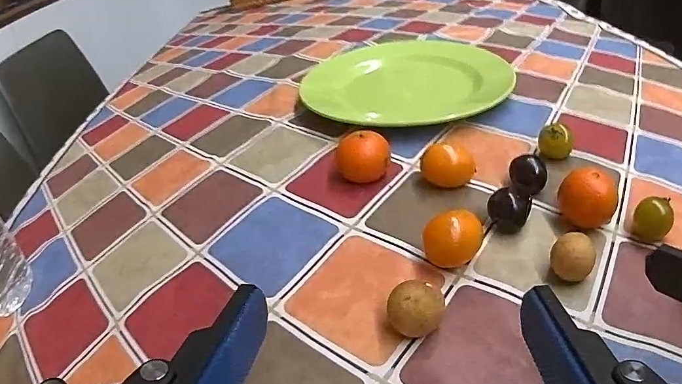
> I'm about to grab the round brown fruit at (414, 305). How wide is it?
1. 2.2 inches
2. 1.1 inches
2.
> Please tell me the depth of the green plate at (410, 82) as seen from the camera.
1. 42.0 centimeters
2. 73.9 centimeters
1.
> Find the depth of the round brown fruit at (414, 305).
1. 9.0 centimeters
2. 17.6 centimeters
2.
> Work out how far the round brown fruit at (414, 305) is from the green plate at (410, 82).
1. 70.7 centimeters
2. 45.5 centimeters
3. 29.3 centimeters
3.
